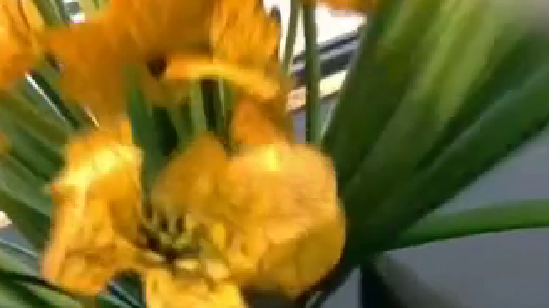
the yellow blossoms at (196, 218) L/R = left
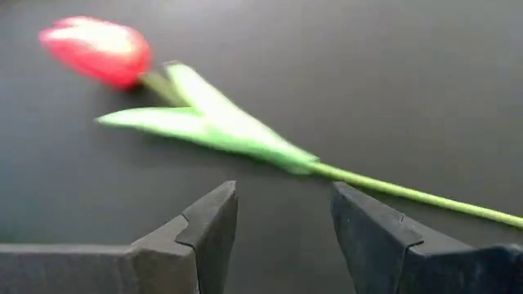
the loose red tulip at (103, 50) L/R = left
